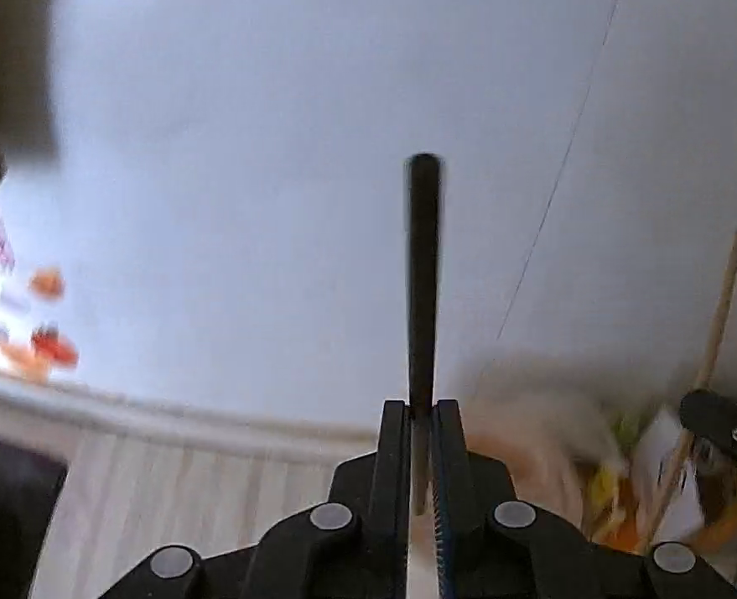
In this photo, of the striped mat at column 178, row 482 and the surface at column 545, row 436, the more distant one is the striped mat at column 178, row 482.
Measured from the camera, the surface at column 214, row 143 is 29.8 centimetres away.
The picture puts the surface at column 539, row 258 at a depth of 33.5 centimetres.
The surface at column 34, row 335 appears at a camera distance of 44.4 centimetres.
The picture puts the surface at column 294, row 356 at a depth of 42.1 centimetres.
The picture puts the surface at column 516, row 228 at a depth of 32.1 centimetres.
